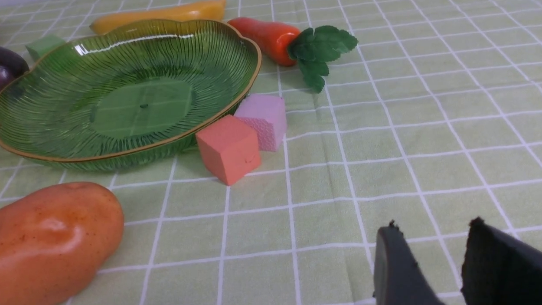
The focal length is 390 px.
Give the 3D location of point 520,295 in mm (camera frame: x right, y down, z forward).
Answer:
(56, 32, 86)

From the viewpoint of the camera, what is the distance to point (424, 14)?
50.0cm

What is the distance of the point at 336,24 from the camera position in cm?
50.8

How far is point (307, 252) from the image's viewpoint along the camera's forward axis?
0.257 metres

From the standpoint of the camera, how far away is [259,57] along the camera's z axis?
379mm

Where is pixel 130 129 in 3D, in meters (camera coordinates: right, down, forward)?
(-0.135, -0.022, 0.383)

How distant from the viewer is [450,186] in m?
0.285

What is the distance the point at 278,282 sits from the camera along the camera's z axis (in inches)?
9.57

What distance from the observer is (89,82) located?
1.472 ft

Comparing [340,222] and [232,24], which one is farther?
[232,24]

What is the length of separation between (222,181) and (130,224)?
0.075 m

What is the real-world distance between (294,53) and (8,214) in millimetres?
290

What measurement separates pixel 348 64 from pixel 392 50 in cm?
5.6

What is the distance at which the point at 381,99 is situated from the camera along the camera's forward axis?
37.6 centimetres

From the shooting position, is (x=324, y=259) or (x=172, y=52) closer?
(x=324, y=259)

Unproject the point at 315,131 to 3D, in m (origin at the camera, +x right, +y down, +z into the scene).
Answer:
(0.040, -0.019, 0.350)

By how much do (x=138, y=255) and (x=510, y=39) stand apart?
1.429 ft

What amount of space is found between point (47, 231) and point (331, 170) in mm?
197

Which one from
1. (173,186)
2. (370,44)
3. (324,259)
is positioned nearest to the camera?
(324,259)

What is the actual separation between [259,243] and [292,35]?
24.3 centimetres

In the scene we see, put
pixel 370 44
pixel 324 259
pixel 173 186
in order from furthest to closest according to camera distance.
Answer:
1. pixel 370 44
2. pixel 173 186
3. pixel 324 259

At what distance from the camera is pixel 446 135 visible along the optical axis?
12.88 inches

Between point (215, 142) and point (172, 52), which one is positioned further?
point (172, 52)
